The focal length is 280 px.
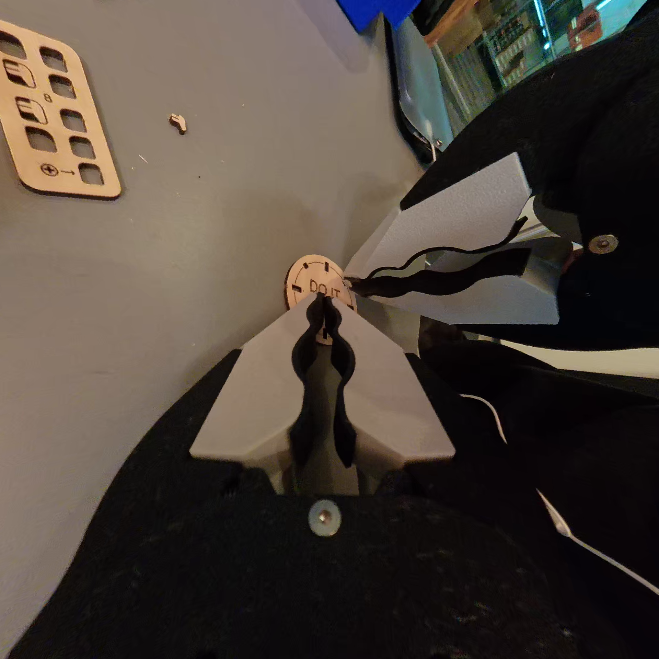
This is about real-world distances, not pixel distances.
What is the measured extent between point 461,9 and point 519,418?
281.4 cm

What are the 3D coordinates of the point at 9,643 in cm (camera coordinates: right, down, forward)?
(-7.7, 7.6, 6.7)

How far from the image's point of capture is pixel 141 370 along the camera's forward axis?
0.313ft

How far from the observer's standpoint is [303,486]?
0.130m

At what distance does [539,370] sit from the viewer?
0.222 meters

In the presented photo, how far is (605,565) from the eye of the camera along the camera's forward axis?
0.453ft

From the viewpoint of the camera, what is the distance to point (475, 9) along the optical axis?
2.959 m

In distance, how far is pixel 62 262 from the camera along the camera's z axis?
87 millimetres

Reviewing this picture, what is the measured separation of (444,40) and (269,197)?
4408mm

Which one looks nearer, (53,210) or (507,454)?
(507,454)

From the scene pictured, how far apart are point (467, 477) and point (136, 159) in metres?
0.151

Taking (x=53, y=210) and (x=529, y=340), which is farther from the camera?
(x=529, y=340)

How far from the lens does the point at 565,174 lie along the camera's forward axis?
0.076 m

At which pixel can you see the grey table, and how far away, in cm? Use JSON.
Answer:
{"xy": [214, 214], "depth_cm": 12.5}

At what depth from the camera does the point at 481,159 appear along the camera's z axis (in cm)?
8.2

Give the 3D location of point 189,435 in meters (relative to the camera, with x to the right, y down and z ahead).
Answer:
(-0.035, 0.026, 0.069)

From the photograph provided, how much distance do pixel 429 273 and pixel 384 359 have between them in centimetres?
6.3

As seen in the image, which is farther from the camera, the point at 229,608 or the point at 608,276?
the point at 608,276
